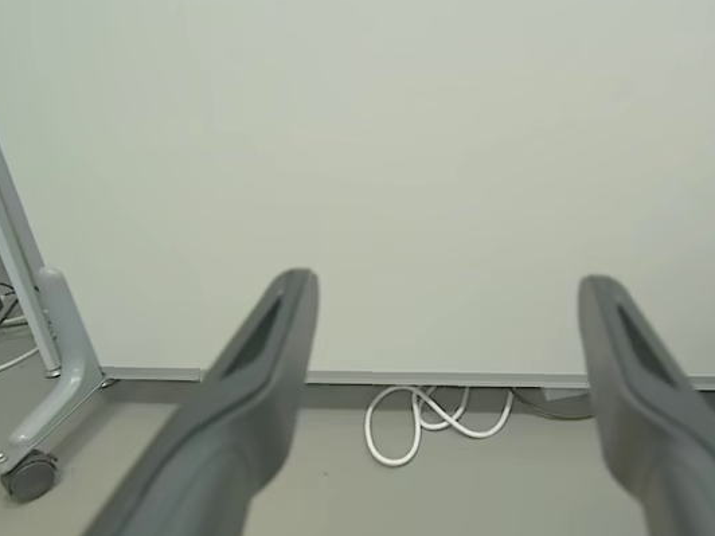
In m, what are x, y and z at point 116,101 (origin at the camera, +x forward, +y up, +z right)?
(0.812, 0.195, -0.281)

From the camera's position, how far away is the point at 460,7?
2.119 feet

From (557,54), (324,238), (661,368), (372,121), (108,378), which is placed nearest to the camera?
(661,368)

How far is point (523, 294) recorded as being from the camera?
774mm

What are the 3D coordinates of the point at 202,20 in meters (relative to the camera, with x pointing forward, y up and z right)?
(0.734, 0.266, -0.166)

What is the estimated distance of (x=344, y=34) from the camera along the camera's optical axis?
0.694m

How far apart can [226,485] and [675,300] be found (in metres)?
0.745

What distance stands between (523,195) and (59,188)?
1.940 feet

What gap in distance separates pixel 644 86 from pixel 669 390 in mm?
633

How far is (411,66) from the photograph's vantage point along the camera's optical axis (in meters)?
0.688

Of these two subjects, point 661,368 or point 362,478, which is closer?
point 661,368

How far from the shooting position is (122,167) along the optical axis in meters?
0.854

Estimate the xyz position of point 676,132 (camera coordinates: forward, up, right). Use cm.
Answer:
(63.6, 14.0, 32.5)

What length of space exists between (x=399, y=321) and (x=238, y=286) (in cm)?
21.6

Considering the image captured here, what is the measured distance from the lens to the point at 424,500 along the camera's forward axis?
2.556 feet

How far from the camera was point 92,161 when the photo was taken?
86.4 cm

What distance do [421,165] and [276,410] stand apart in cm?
66.8

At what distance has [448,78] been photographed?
2.235 feet

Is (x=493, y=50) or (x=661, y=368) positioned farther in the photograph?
(x=493, y=50)

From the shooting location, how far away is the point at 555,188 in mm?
702

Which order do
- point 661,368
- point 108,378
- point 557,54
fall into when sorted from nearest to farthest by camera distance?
point 661,368 < point 557,54 < point 108,378

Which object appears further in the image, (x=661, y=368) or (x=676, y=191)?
(x=676, y=191)

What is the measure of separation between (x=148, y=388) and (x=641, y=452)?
1107 mm
